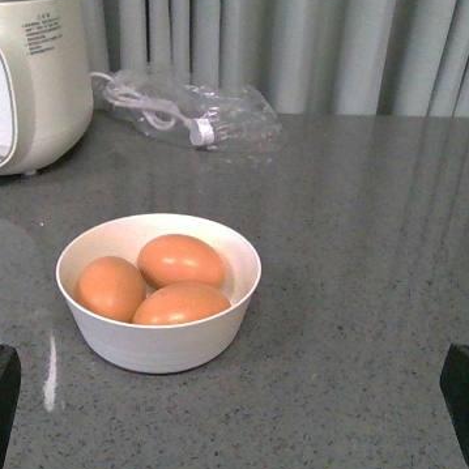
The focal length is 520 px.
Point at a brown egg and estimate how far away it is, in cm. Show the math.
Pixel: (182, 302)
Edge pixels: (135, 312), (223, 294)
Size in pixels = sqrt((223 - 135)**2 + (312 - 294)**2) = 90 px
Actual size ~ 4.9 cm
Depth = focal length * actual size / size in pixels = 520 * 4.9 / 90 = 28.3 cm
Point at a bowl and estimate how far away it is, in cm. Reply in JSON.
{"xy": [184, 346], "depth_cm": 27.0}
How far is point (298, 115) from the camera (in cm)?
70.9
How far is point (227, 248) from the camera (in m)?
0.333
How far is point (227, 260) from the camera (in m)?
0.332
